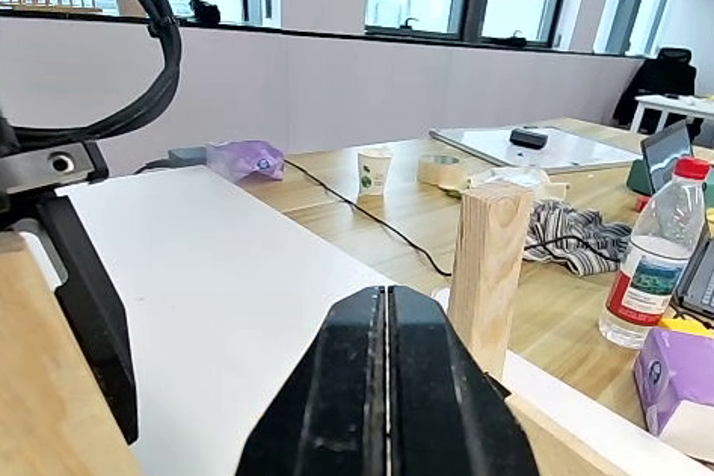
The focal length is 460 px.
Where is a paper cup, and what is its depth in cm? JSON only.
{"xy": [372, 159], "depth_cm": 80.4}
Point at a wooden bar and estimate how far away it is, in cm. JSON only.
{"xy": [492, 284], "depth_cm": 17.1}
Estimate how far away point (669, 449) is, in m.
0.355
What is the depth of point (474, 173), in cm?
92.7
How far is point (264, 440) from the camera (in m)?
0.064
